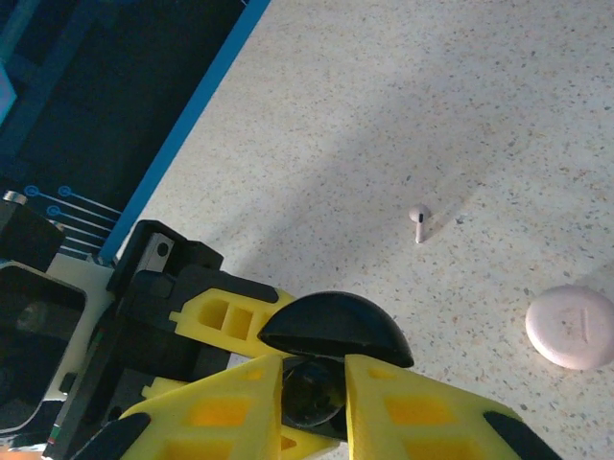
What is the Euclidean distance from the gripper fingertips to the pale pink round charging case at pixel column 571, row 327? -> 19.9 cm.
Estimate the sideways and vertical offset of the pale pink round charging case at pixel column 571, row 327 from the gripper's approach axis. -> Right: 15.3 cm / down: 7.4 cm.
